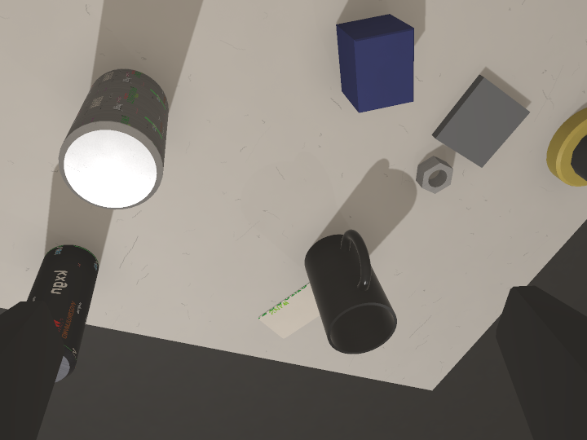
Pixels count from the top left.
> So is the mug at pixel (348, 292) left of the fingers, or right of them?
right
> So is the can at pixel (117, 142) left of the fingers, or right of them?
left
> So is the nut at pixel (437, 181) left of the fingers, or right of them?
right
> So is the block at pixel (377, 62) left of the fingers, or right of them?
right
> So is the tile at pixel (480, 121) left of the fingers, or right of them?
right
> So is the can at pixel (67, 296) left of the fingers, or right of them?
left
